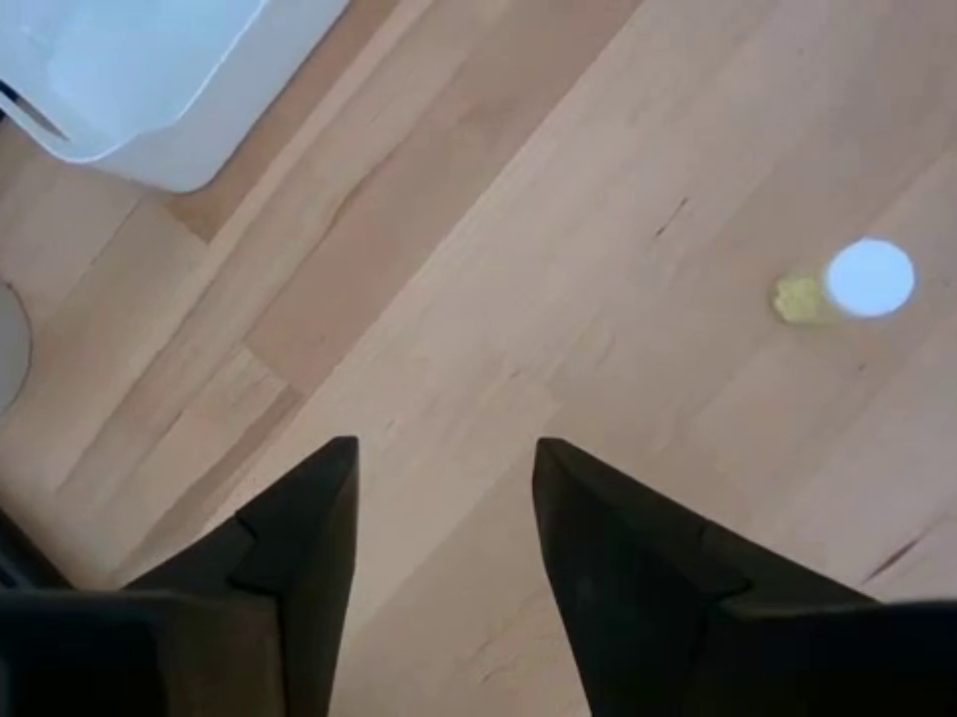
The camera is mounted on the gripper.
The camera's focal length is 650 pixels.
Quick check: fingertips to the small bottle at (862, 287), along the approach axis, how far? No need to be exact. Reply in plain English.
The approach depth from the fingertips to the small bottle at (862, 287) is about 12 centimetres.
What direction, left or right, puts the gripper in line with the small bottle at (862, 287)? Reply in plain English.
In the photo, the small bottle at (862, 287) is found to the right of the gripper.
